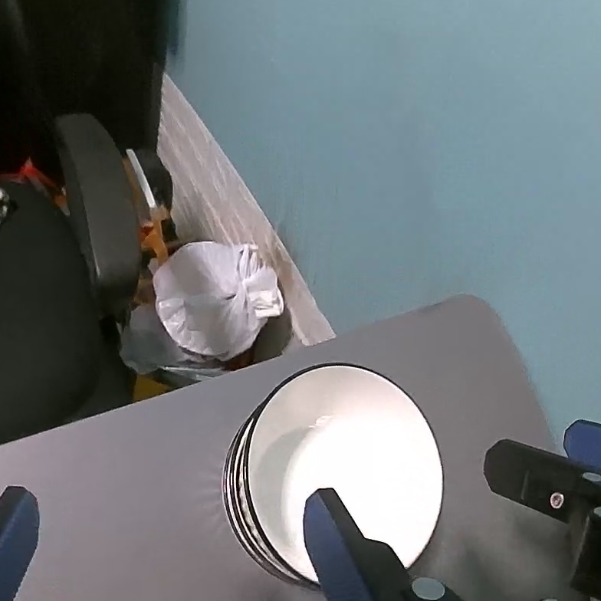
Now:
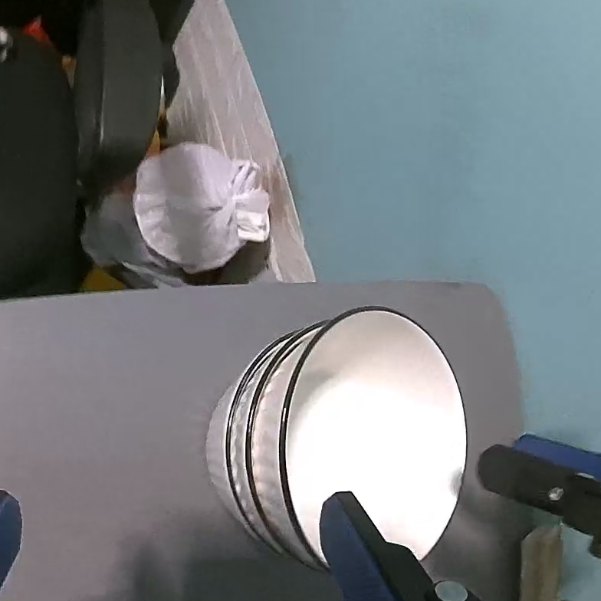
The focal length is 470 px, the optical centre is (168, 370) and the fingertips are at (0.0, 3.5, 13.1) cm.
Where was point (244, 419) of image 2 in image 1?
[239, 481]
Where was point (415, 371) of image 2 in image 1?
[375, 406]
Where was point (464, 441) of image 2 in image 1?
[433, 455]
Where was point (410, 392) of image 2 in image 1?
[381, 425]
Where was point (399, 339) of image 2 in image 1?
[355, 385]
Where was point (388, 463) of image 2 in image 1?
[380, 485]
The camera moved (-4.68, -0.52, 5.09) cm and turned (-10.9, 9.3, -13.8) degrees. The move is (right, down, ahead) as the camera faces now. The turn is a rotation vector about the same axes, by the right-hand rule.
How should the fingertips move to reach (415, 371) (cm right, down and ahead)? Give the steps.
Same point in image 1: (375, 406)
Lens distortion: too large to triangulate
Depth ≈ 20.7 cm
Right of the camera ≈ 12.0 cm
Down from the camera ≈ 0.0 cm
Offset = (right, down, depth) - fingertips = (12.0, 0.0, 20.7) - (0.0, 3.5, 13.1) = (12.0, -3.5, 7.6) cm
Between the fingers? no
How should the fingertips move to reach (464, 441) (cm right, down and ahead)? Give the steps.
Same point in image 1: (433, 455)
Lens distortion: too large to triangulate
Depth ≈ 19.0 cm
Right of the camera ≈ 14.1 cm
Down from the camera ≈ 3.3 cm
Offset = (right, down, depth) - fingertips = (14.1, 3.3, 19.0) - (0.0, 3.5, 13.1) = (14.1, -0.2, 5.9) cm
Between the fingers? no
